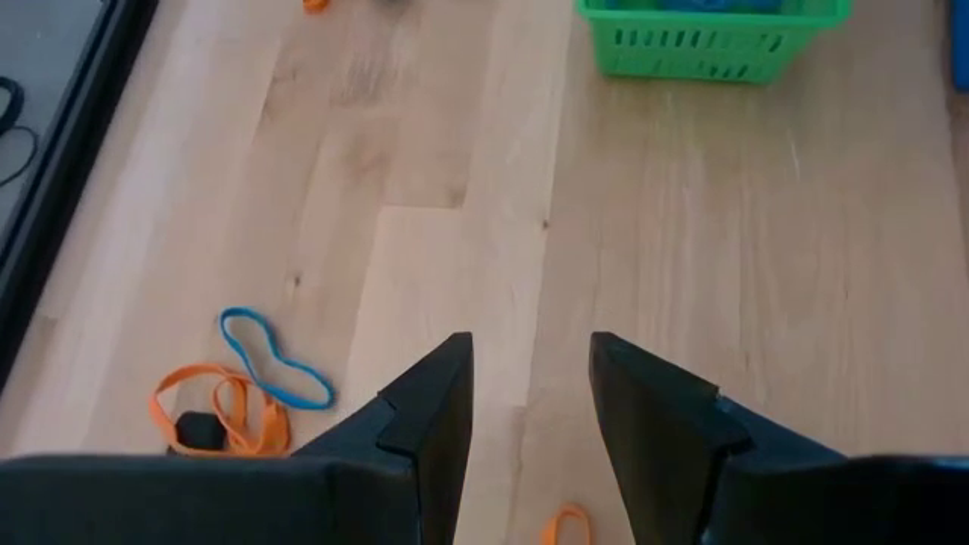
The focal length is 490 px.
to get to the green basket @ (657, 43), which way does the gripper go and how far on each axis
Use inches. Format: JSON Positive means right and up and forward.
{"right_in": 2.8, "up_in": 3.2, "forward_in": 6.4}

